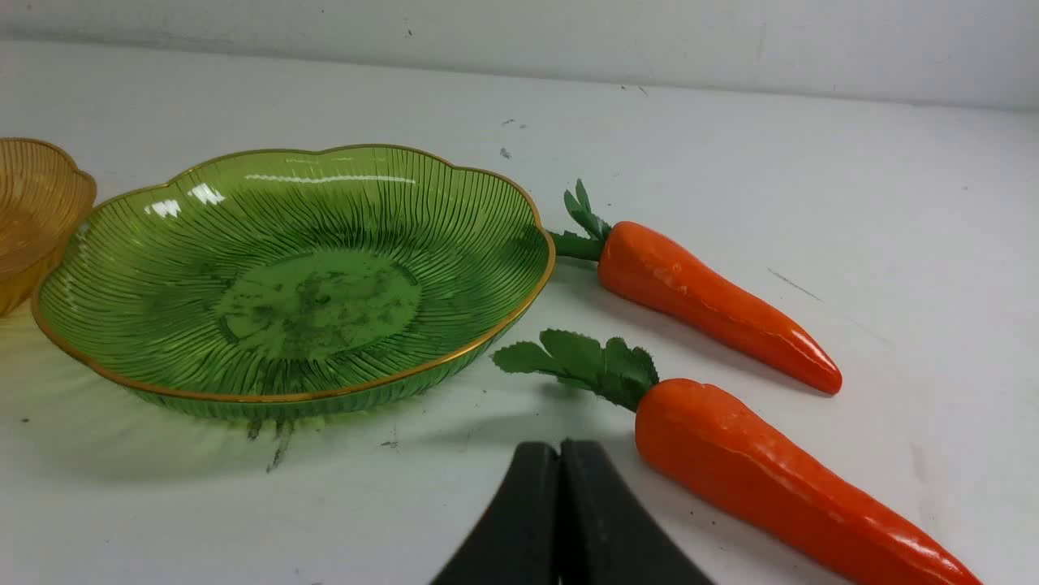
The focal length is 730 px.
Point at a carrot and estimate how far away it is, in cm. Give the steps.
Location: (709, 444)
Edge pixels: (714, 505), (766, 422)
Size in the image = √((766 − 714)² + (505 − 422)²) = 98 px
Real size ≈ 4.0 cm
Depth = focal length × real size / size in the image = 730 × 4.0 / 98 = 29.8 cm
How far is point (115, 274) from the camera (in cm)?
38.9
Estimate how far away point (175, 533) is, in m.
0.294
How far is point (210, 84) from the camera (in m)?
0.709
